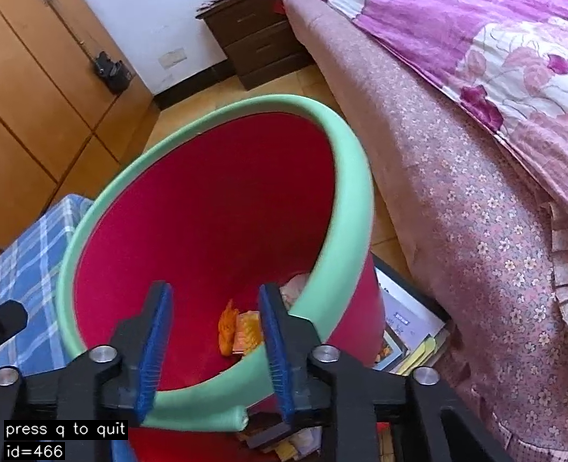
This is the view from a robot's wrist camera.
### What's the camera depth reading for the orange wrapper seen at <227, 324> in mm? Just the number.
388

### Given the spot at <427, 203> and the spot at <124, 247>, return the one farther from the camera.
spot at <427, 203>

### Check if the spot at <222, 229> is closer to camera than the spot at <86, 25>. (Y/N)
Y

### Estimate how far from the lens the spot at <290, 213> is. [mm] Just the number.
341

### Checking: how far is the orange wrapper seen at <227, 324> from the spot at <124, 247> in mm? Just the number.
162

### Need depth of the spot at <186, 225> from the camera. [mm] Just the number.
335

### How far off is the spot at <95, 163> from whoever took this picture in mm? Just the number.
1315

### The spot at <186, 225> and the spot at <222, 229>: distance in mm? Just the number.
41

